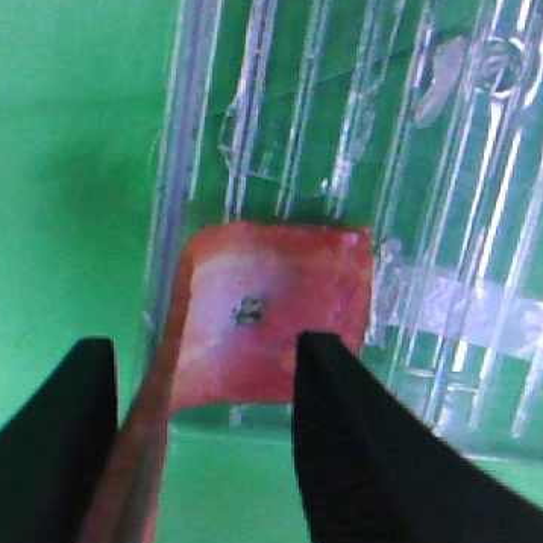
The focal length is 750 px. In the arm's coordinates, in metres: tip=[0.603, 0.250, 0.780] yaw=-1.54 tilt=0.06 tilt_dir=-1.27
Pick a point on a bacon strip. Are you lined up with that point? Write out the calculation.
Bacon strip: at (273, 319)
Going straight down, the gripper lands at: (188, 276)
Offset right in the image ≈ 0.019 m
Offset up in the image ≈ -0.010 m
Image right, in the arm's axes = (cos(yaw), sin(yaw)) = (cos(-1.54), sin(-1.54)) = (0.031, -1.000)
Image up, in the arm's axes = (-sin(yaw), cos(yaw)) = (1.000, 0.031)
Move = offset right × image right + offset up × image up = 0.019 × (0.031, -1.000) + (-0.010) × (1.000, 0.031) = (-0.009, -0.019) m
New position = tip + move = (0.603, 0.250) + (-0.009, -0.019) = (0.594, 0.231) m
Length of the move = √((-0.009)² + (-0.019)²) = 0.021 m
Lined up (within 0.02 m)? 0.021 ≥ 0.02, so no
